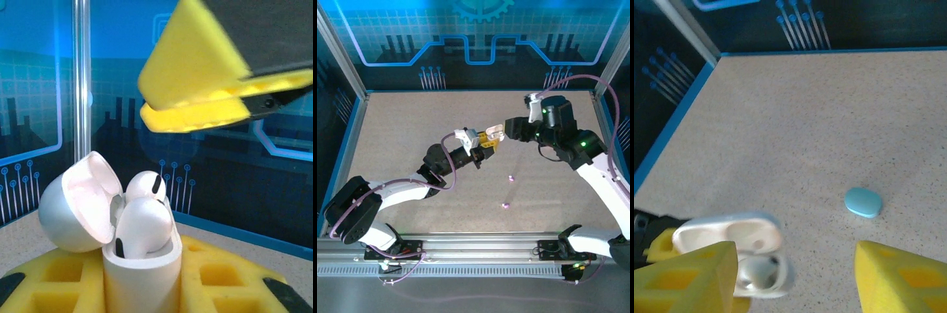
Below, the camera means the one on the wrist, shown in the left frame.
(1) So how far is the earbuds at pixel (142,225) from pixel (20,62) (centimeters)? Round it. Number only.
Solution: 65
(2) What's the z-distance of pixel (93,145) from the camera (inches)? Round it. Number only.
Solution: 32
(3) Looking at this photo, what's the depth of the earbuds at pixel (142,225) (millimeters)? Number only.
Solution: 64
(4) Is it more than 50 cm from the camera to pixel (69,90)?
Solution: Yes
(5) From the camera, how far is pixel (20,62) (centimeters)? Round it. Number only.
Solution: 57
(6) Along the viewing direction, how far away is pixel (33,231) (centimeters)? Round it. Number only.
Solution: 57
